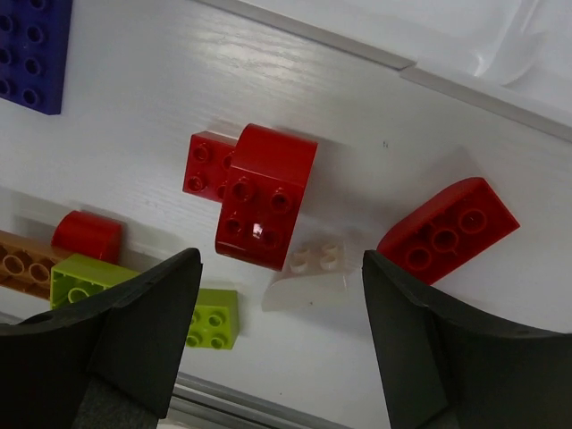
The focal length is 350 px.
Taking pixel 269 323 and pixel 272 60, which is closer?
pixel 272 60

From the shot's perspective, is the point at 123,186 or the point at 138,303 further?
the point at 123,186

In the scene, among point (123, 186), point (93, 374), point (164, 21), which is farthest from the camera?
point (123, 186)

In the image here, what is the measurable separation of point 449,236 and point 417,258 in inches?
0.76

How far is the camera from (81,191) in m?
0.214

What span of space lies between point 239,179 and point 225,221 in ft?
0.073

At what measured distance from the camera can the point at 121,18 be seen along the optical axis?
17.9 centimetres

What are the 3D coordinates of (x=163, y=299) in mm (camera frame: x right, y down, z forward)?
(-41, 28, 109)

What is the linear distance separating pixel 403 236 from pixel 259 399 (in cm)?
16.6

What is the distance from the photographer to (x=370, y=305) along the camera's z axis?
13.5 centimetres

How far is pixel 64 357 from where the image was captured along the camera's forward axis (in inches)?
2.49

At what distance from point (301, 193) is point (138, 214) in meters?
0.119

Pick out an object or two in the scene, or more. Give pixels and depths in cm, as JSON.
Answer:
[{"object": "red L-shaped lego", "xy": [259, 201], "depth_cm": 15.5}, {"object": "cream lego", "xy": [308, 284], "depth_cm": 18.2}]

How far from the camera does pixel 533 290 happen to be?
0.657 ft

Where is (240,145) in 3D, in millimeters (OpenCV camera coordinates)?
(-23, -29, 151)

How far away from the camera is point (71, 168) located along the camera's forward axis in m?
0.210

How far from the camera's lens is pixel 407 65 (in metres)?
0.168

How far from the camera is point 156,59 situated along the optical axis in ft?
0.603
